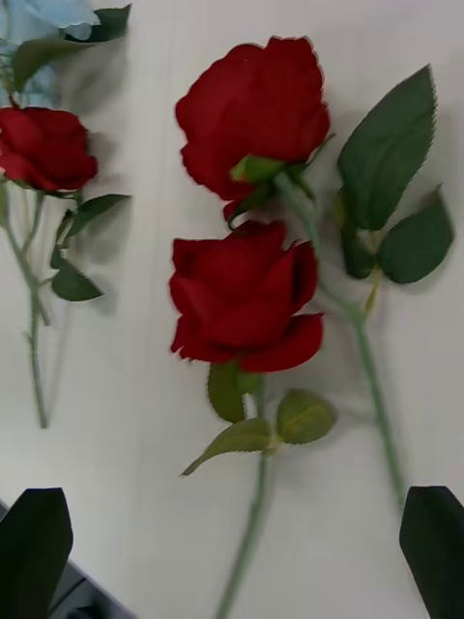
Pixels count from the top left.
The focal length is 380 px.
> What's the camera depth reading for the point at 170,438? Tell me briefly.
Roughly 307 millimeters.
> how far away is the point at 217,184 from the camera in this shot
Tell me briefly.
Maybe 192 millimeters.
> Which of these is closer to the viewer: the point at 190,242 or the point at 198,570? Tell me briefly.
The point at 190,242 is in front.
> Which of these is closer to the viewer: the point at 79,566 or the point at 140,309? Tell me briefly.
The point at 140,309 is the nearer one.
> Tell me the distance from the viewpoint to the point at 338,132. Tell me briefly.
It's roughly 214 millimeters from the lens.
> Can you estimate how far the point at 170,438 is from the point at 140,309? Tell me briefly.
Straight line: 107 millimeters.
